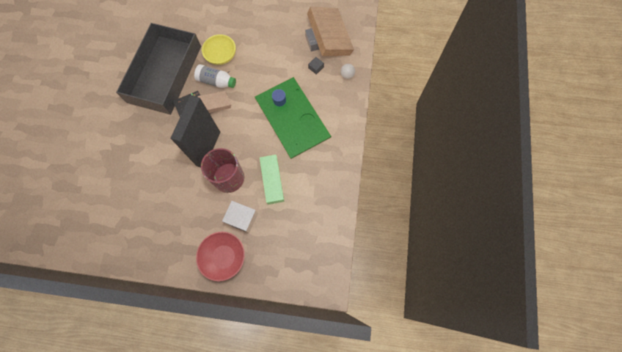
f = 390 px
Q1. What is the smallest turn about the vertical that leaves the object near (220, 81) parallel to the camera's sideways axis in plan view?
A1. 19°.

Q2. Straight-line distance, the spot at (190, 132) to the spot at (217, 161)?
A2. 137 mm.

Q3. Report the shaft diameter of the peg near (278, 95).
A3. 38 mm.

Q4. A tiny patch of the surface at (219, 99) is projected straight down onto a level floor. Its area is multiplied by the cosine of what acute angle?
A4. 20°.

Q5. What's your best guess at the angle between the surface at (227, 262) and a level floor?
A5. 2°.

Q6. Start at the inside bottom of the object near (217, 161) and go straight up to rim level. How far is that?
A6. 102 mm.

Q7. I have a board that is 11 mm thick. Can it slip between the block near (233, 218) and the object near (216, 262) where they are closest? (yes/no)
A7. Yes.

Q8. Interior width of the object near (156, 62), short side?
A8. 137 mm.

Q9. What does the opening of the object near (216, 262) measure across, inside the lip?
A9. 116 mm.

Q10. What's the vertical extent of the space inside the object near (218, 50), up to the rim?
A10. 23 mm.

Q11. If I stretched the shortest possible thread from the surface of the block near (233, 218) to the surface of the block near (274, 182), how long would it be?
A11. 35 mm.

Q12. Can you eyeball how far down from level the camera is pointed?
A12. 72°.

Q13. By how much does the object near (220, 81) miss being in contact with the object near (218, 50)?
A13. 17 mm.

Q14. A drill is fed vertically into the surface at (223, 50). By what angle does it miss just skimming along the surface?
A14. 90°.

